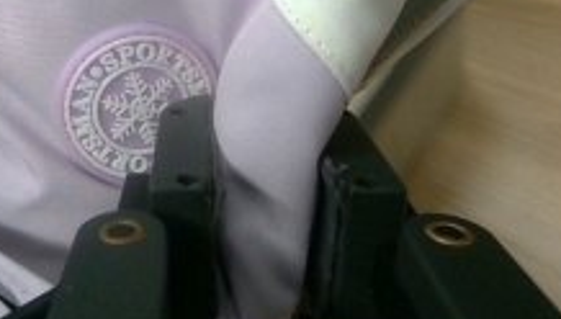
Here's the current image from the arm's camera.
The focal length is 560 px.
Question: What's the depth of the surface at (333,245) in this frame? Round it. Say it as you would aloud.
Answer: eight centimetres

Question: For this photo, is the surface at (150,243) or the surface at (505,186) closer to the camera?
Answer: the surface at (150,243)

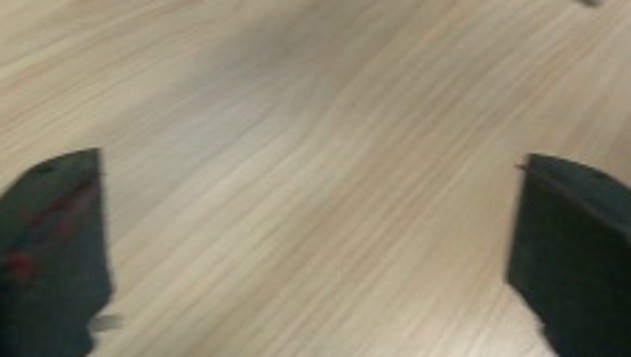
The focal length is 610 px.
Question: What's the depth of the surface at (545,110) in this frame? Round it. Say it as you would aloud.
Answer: thirty centimetres

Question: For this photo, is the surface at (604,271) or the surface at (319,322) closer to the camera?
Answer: the surface at (604,271)

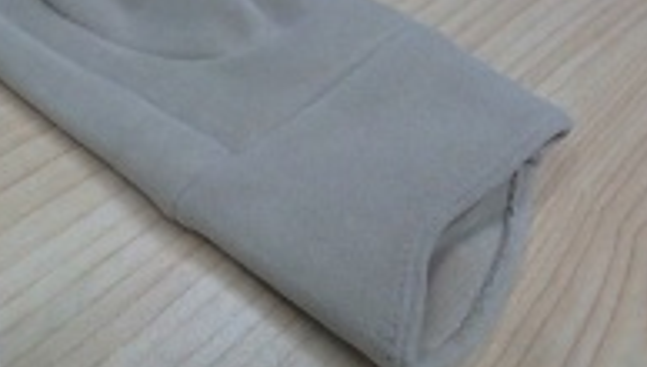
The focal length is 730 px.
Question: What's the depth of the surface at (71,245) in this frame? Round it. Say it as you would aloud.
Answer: fourteen centimetres

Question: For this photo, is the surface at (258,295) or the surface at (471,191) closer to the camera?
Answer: the surface at (258,295)

